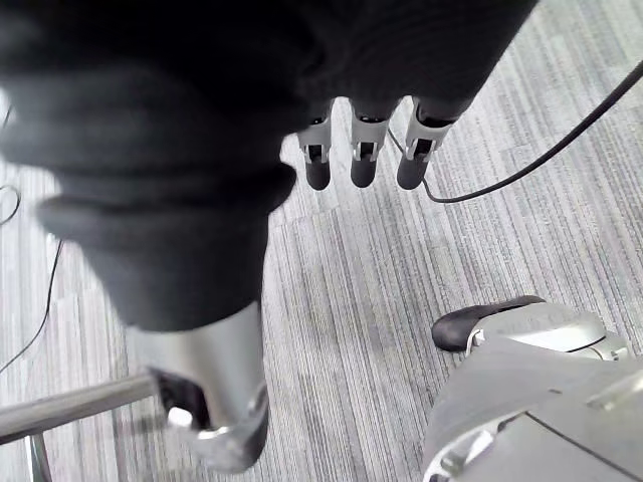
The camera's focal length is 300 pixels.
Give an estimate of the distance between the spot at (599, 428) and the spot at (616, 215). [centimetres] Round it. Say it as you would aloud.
fifty-six centimetres
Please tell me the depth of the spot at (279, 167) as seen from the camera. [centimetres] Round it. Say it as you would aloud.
six centimetres
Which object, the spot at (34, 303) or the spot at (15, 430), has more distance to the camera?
the spot at (34, 303)
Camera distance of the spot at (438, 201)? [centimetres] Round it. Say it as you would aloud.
fifty-nine centimetres
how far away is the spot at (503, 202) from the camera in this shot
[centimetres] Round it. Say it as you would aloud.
fifty-six centimetres
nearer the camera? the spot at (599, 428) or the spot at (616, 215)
the spot at (599, 428)
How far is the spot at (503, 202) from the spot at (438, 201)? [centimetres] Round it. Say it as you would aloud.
eleven centimetres
